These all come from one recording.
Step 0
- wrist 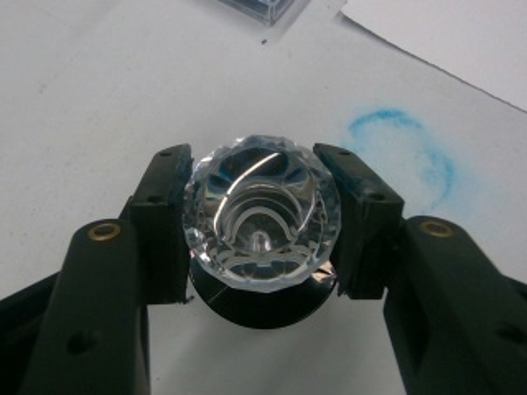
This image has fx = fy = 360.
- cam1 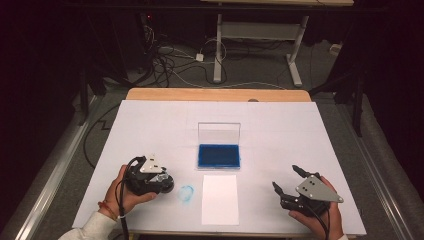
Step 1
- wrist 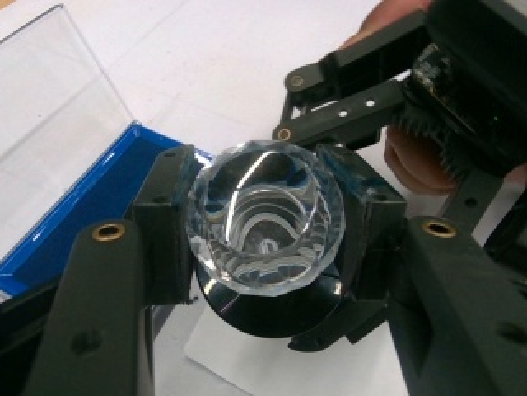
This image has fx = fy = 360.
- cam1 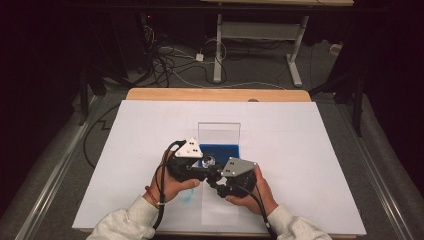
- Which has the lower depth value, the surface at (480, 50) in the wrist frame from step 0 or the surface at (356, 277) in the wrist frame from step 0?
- the surface at (356, 277) in the wrist frame from step 0
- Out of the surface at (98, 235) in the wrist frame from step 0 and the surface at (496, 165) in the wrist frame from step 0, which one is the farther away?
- the surface at (496, 165) in the wrist frame from step 0
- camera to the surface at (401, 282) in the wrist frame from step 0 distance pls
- roughly 8.1 centimetres
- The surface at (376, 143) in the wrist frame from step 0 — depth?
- roughly 15.5 centimetres
